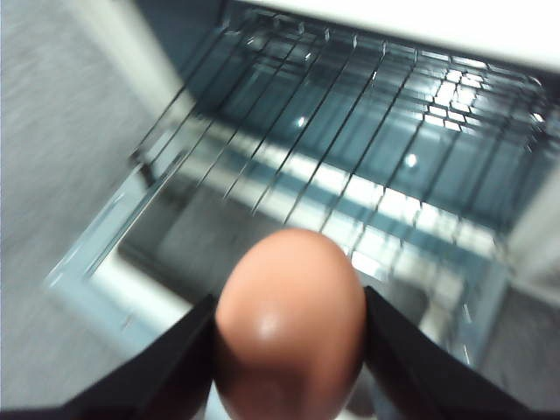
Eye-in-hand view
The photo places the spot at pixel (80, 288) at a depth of 347 mm.
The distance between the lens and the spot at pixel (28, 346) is 331 mm.
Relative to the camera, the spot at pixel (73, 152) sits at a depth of 425 mm.
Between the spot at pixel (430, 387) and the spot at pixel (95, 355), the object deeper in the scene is the spot at pixel (95, 355).
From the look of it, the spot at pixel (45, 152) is 433 mm from the camera.
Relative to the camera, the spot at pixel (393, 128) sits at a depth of 329 mm.
